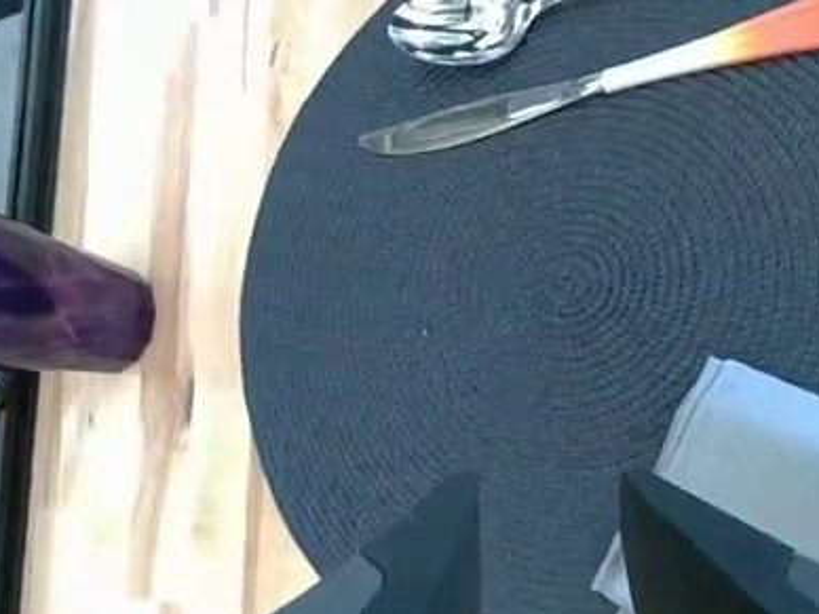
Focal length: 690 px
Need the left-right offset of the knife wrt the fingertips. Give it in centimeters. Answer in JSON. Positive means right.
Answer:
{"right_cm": -4.4}
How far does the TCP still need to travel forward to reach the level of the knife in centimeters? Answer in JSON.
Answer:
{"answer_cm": 27.3}
